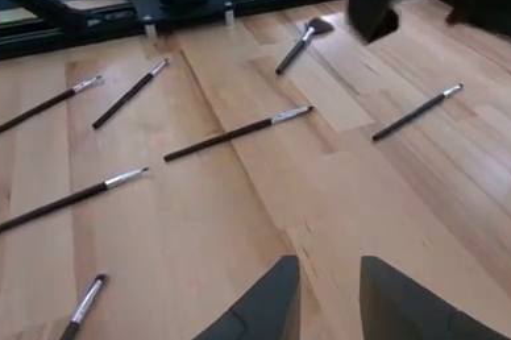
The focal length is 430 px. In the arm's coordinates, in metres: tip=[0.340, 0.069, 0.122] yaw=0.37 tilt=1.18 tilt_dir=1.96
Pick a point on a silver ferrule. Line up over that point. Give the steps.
Silver ferrule: at (291, 113)
Where the gripper would land: below the image
Error right in the image ≈ -0.019 m
Error up in the image ≈ 0.294 m
Image right, in the arm's axes = (cos(yaw), sin(yaw)) = (cos(0.37), sin(0.37)) = (0.932, 0.362)
Image up, in the arm's axes = (-sin(yaw), cos(yaw)) = (-0.362, 0.932)
Move = error right * image right + error up * image up = -0.019 * (0.932, 0.362) + 0.294 * (-0.362, 0.932) = (-0.124, 0.267) m
Goal = tip + move = (0.340, 0.069) + (-0.124, 0.267) = (0.216, 0.336) m
Distance to move = sqrt((-0.124)^2 + 0.267^2) = 0.294 m
Lined up to begin with (within 0.02 m)? 0.294 >= 0.02, so no
